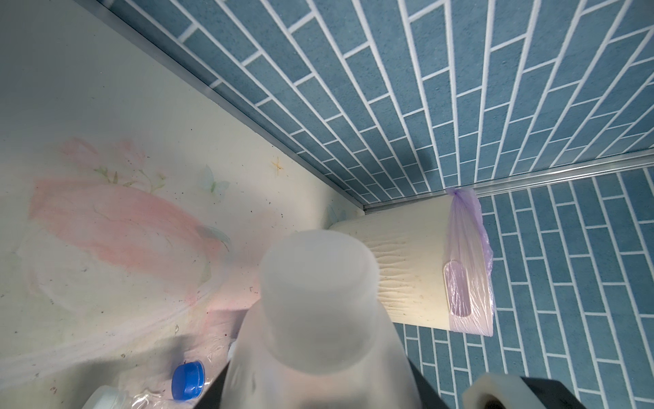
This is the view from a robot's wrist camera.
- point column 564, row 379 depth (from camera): 54 cm
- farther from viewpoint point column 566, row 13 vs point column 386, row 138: point column 386, row 138
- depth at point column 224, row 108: 36 cm
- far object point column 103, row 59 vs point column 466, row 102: point column 466, row 102
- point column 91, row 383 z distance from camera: 19 cm
